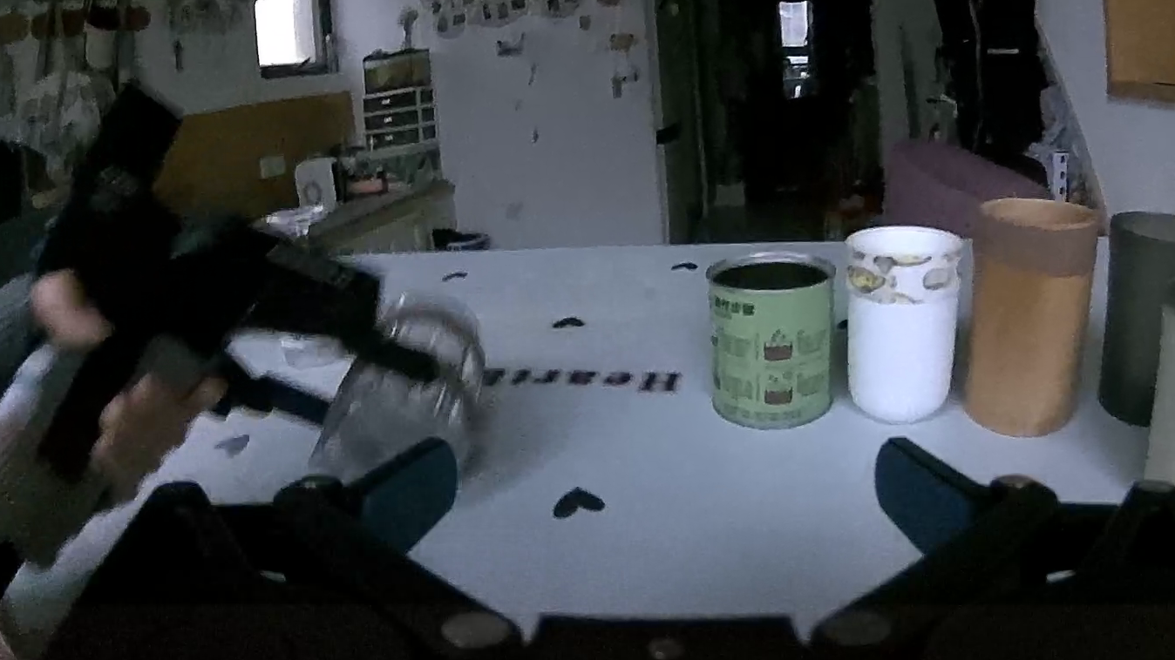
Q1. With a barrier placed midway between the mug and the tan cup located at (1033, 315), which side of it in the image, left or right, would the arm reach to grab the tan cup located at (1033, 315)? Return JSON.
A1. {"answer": "right"}

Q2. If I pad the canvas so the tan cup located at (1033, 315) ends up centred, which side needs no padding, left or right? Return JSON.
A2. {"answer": "left"}

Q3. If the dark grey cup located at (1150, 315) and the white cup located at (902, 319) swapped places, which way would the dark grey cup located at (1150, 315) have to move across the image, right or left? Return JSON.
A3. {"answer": "left"}

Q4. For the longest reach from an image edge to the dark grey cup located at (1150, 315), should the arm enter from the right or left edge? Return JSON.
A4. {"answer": "left"}

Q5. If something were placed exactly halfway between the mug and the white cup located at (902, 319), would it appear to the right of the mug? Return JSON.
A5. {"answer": "yes"}

